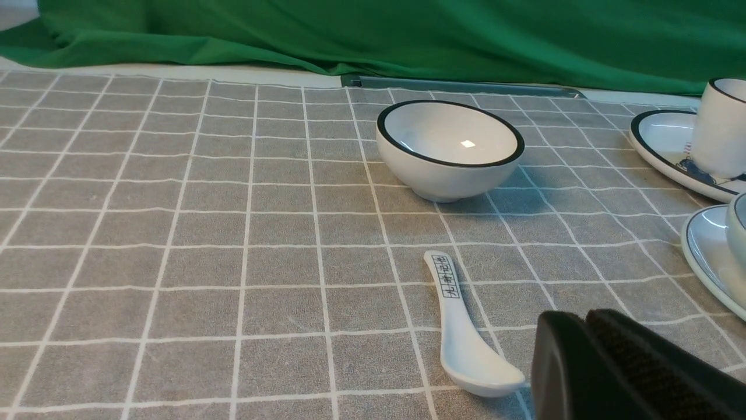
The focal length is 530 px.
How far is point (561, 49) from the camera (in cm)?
65.0
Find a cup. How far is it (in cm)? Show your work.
Position in the image: (718, 136)
Opposite edges: (718, 79), (718, 177)
Size in the image = 177 - 79 = 98 px
Real size ≈ 9.2 cm
Distance = focal length · real size / size in the image = 530 · 9.2 / 98 = 49.8 cm
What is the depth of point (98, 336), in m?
0.278
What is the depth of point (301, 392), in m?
0.262
